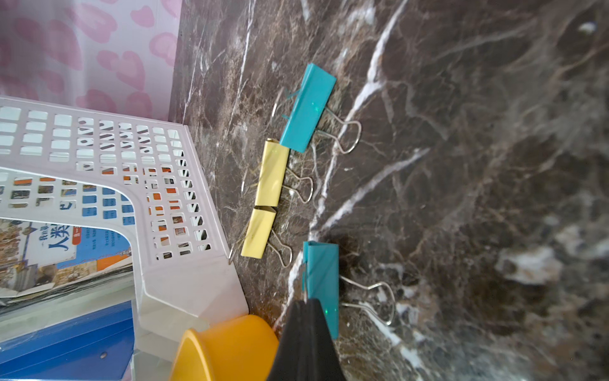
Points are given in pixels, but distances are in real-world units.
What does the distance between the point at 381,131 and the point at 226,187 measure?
0.206 meters

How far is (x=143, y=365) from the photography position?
33.4 centimetres

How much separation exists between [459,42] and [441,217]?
0.072 metres

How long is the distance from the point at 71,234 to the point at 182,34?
354mm

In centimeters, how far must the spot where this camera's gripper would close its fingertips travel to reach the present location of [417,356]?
6.6

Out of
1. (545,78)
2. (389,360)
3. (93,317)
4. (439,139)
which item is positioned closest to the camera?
(545,78)

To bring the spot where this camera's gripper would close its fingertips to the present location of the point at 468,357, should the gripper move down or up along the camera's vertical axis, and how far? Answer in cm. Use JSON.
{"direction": "down", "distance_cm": 1.7}

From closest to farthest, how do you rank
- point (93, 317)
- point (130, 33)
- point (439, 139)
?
point (439, 139), point (93, 317), point (130, 33)

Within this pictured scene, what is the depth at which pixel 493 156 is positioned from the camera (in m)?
0.085

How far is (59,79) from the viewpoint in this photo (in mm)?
400

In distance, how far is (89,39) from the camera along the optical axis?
0.388 m

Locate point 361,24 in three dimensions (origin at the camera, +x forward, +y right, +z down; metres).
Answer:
(0.126, 0.035, -0.092)

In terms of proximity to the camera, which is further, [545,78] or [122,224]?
[122,224]

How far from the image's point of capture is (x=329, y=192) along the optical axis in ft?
0.484

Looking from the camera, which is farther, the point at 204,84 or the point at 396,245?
the point at 204,84

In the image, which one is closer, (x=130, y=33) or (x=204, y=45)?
(x=204, y=45)

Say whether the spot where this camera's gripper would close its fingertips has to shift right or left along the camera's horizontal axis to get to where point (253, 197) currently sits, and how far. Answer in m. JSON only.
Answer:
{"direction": "left", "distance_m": 0.051}

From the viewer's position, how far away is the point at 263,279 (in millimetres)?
213

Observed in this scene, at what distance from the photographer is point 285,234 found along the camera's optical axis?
18.5 cm

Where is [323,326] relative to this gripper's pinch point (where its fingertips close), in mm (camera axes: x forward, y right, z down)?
(-19, 7, -6)

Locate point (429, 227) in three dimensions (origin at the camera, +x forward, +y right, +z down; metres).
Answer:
(0.103, 0.062, 0.016)

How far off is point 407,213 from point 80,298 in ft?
1.293

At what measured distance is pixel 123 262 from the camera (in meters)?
0.290

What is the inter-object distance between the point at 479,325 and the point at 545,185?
0.189 ft

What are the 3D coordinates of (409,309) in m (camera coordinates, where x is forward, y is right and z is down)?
(0.111, 0.056, 0.057)

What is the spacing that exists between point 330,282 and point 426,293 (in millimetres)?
51

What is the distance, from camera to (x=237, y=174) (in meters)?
0.248
